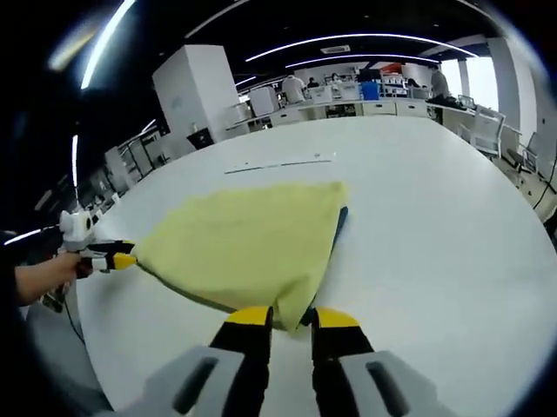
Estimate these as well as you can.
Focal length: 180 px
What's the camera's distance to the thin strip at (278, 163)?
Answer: Around 423 mm.
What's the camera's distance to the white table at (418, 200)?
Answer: Around 200 mm.
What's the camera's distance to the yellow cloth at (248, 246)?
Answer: Around 208 mm.
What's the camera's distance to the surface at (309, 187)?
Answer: Around 281 mm.
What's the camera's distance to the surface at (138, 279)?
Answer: Around 218 mm.
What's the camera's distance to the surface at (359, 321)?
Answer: Around 117 mm.
